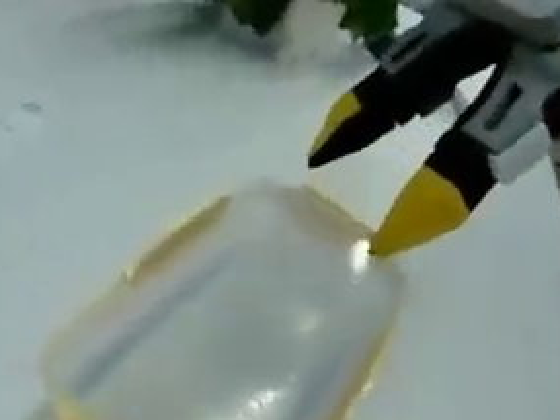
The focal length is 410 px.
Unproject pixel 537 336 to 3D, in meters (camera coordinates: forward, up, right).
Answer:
(0.349, -0.109, 0.270)

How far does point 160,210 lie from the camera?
0.292m

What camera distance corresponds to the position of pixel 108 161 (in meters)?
0.312

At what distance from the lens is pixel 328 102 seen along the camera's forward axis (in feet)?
1.695

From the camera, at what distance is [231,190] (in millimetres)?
333

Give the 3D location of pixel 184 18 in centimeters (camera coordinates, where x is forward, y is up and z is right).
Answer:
(61.1, 31.5, -13.6)

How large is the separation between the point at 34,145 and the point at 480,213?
47.7cm

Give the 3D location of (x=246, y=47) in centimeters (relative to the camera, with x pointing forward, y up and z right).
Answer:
(57.5, 23.8, -3.8)

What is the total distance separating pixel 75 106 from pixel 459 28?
33.2 centimetres

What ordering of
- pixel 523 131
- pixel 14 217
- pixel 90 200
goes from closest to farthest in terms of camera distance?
1. pixel 523 131
2. pixel 14 217
3. pixel 90 200

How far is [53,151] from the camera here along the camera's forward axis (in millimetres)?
302

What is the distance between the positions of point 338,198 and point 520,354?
0.738ft

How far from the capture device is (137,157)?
327 millimetres

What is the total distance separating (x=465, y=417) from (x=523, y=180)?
1.609 ft

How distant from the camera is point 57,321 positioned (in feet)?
0.670

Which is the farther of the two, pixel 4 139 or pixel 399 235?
pixel 4 139

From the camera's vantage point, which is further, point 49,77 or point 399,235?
point 49,77

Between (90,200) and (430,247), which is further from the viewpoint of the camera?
(430,247)

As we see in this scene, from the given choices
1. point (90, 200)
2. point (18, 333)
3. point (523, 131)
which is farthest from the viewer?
point (90, 200)

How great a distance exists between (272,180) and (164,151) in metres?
0.095

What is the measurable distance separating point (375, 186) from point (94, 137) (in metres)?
0.269

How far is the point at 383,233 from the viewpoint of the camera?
0.181 m

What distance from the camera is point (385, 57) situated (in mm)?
222
